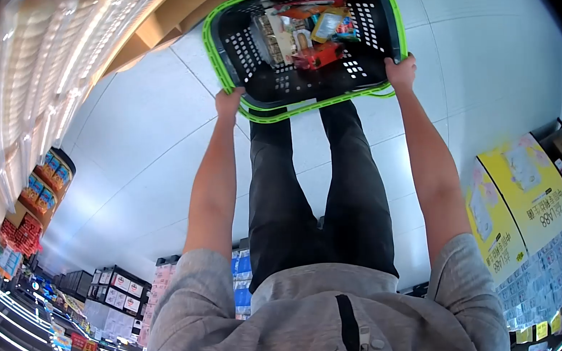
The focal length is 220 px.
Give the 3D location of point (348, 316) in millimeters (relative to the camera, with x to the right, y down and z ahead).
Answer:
(79, 154, 203)

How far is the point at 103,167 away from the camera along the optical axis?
1.364 metres

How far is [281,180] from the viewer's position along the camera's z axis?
61.8 cm

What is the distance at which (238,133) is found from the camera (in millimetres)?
1183

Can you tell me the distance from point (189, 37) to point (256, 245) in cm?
93.2

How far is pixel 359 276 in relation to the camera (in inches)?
15.96

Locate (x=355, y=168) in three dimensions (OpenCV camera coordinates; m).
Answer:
(0.207, -0.022, 0.590)

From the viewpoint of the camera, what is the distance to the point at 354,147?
0.629m

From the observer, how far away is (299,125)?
3.768 feet

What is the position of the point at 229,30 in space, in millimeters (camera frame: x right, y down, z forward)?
(-147, -463, 575)

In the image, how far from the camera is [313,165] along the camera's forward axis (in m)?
1.298

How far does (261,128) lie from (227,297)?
627 millimetres

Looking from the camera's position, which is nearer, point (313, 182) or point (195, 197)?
point (195, 197)

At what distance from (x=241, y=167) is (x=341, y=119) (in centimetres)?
65.5

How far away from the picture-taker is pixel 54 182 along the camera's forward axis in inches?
40.75

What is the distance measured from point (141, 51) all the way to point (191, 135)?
2.432 ft

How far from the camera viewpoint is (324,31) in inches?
27.22

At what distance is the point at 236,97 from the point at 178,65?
66.1 cm

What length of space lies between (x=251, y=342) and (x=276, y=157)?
0.544 m
